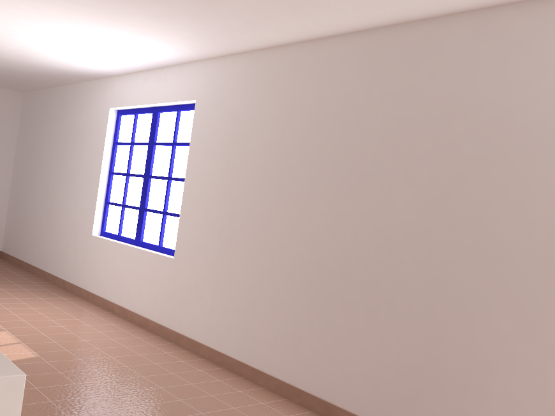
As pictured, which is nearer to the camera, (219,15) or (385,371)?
(385,371)

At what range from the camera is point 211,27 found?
161 inches

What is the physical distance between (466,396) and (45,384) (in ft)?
8.11

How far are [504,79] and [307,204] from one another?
59.6 inches

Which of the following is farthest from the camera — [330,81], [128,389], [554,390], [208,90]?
[208,90]

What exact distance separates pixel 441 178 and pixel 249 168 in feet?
5.61

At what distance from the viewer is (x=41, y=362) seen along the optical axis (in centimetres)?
389

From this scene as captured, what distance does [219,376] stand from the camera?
13.5 ft

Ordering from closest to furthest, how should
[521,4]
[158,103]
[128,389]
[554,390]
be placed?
[554,390] < [521,4] < [128,389] < [158,103]

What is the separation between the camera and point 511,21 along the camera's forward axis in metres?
2.95

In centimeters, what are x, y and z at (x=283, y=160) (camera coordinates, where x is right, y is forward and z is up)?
(4, 413, 35)

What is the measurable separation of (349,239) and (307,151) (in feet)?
2.45

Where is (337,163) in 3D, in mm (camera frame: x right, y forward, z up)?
(399, 3735, 295)

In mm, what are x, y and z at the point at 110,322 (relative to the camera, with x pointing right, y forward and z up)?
(-1576, 5361, -1080)

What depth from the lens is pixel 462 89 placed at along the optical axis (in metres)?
3.11

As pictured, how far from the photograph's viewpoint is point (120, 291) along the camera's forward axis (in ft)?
18.8

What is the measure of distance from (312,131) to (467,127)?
119 centimetres

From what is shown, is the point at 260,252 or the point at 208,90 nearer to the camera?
the point at 260,252

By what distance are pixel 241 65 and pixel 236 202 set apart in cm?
113

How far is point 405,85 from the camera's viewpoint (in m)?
3.40

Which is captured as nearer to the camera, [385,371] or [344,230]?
[385,371]

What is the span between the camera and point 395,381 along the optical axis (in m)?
3.22

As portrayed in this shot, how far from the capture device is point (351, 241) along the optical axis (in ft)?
11.7
